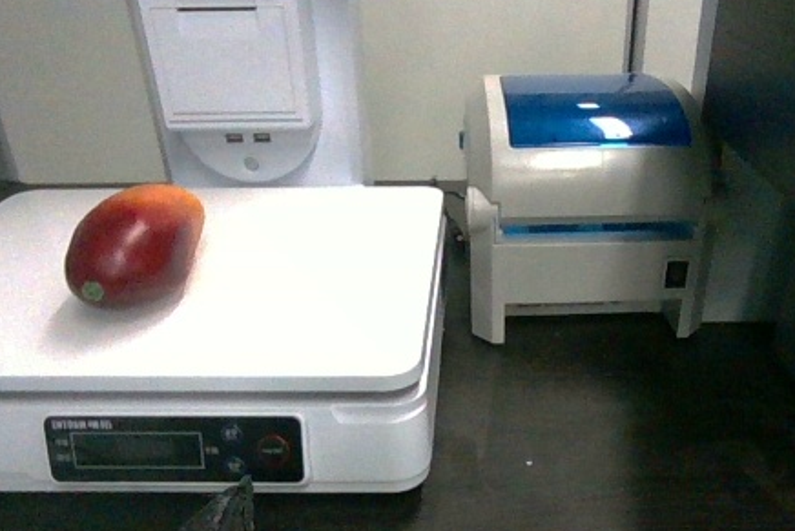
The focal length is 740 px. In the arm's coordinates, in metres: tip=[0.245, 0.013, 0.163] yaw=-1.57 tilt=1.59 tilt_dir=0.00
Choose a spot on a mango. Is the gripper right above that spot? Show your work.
Mango: pixel (134, 241)
Going straight down, the gripper lands: below the picture
Error right in the picture ≈ -0.193 m
Error up in the picture ≈ 0.286 m
Picture right, in the arm's axes = (cos(yaw), sin(yaw)) = (cos(-1.57), sin(-1.57)) = (0.001, -1.000)
Picture up, in the arm's axes = (-sin(yaw), cos(yaw)) = (1.000, 0.001)
Move = error right * picture right + error up * picture up = -0.193 * (0.001, -1.000) + 0.286 * (1.000, 0.001) = (0.286, 0.193) m
New position = tip + move = (0.245, 0.013) + (0.286, 0.193) = (0.531, 0.206) m
Distance to move = sqrt(0.286^2 + 0.193^2) = 0.345 m
Lined up (within 0.02 m)? 0.345 >= 0.02, so no
